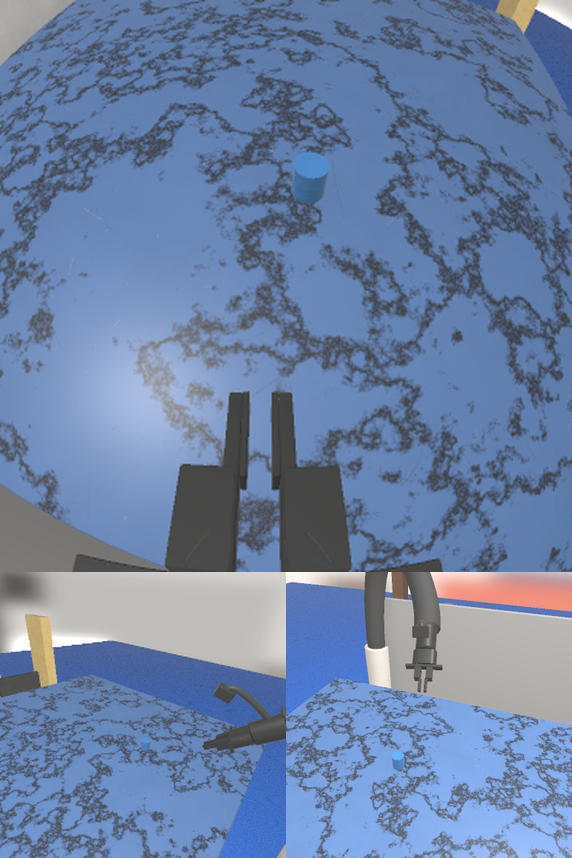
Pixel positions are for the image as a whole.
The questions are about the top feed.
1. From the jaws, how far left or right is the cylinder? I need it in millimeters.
The left/right gap between the gripper fingers and the cylinder measures 30 mm right.
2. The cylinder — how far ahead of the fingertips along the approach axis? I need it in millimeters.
The gripper's remaining advance to be level with the cylinder is 150 mm.
